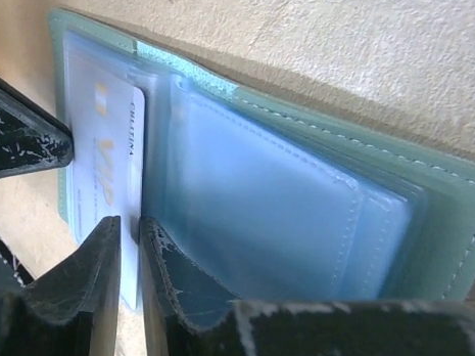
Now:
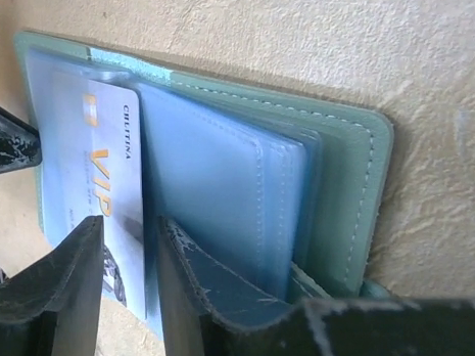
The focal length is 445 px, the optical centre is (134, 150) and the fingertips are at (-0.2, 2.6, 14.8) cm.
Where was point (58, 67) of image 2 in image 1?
[99, 56]
